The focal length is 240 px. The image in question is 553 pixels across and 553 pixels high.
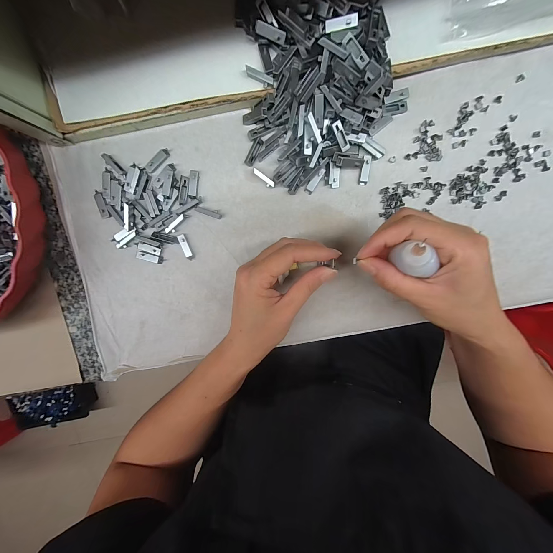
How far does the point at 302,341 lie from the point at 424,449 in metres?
0.126

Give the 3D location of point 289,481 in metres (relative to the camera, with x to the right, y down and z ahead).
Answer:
(0.009, 0.141, 0.163)

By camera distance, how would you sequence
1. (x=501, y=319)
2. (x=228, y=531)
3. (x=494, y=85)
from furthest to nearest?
(x=494, y=85) → (x=501, y=319) → (x=228, y=531)

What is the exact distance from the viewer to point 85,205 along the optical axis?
0.224m

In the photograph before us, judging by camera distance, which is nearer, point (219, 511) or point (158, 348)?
point (219, 511)

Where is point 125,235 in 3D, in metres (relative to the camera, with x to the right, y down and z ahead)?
(-0.145, -0.039, 0.227)

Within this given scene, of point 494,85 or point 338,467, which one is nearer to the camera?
point 338,467

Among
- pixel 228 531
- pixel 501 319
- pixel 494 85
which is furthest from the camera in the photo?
pixel 494 85

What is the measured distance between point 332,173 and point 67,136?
237 mm

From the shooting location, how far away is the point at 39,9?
185 mm

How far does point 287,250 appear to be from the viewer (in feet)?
0.571

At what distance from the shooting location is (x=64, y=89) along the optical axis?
199 millimetres

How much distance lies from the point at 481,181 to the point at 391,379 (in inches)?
9.38

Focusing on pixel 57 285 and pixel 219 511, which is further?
pixel 57 285

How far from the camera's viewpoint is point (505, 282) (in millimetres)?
232

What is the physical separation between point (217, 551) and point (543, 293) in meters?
0.343

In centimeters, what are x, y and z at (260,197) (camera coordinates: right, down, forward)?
(-1.6, -7.5, 22.6)

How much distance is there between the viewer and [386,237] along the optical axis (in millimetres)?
162

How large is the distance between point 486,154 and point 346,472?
0.291m

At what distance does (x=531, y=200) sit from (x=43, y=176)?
1.502 feet

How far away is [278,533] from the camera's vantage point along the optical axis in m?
0.142

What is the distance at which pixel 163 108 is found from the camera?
20.1 centimetres

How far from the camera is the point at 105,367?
247 mm
